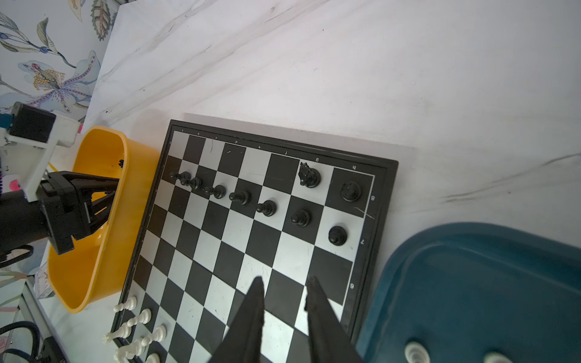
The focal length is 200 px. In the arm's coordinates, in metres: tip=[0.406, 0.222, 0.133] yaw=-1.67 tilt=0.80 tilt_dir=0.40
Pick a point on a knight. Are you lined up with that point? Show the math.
Knight: pixel (309, 175)
Spot straight below the gripper: (330, 255)
Offset right in the image ~ -0.011 m
Offset up in the image ~ 0.065 m
Image right, in the arm's axes = (cos(yaw), sin(yaw)) = (cos(-1.67), sin(-1.67)) = (-0.099, -0.995)
Image up, in the arm's axes = (-sin(yaw), cos(yaw)) = (0.995, -0.099)
Move = offset right * image right + offset up * image up = -0.011 * (-0.099, -0.995) + 0.065 * (0.995, -0.099) = (0.066, 0.005) m
Goal = tip + move = (0.406, 0.222) + (0.066, 0.005) = (0.472, 0.227) m
Distance to move = sqrt(0.066**2 + 0.005**2) = 0.066 m
Lined up (within 0.02 m)? 0.066 >= 0.02, so no
